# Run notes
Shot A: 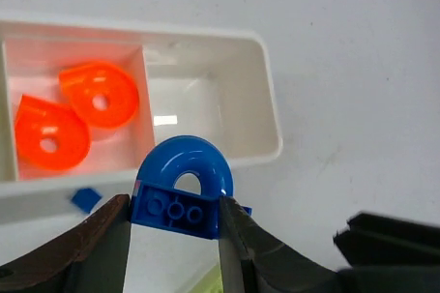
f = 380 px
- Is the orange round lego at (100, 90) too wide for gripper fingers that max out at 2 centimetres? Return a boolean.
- True
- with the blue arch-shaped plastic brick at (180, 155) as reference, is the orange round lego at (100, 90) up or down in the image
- Up
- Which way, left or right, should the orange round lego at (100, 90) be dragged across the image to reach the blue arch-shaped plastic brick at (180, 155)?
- Right
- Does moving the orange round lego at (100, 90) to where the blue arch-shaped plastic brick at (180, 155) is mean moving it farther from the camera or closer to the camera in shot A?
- Closer
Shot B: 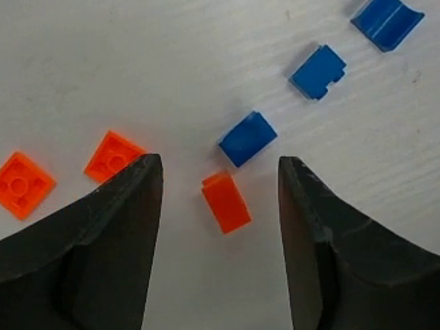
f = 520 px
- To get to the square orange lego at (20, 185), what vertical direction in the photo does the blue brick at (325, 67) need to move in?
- Down
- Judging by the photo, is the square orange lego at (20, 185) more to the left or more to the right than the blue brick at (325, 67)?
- Left
